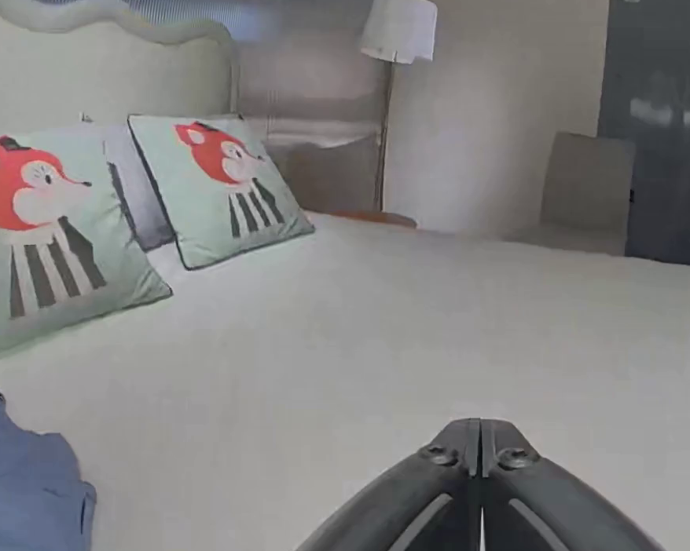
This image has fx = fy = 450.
(1) Which sits further from the lens, the spot at pixel (510, 410) or the spot at pixel (157, 126)?
Solution: The spot at pixel (157, 126).
(2) Which sits further from the lens, the spot at pixel (350, 264) or the spot at pixel (523, 224)?
Solution: The spot at pixel (523, 224).
(3) Which sits further from the lens, the spot at pixel (251, 378) or the spot at pixel (679, 187)?
Solution: The spot at pixel (679, 187).
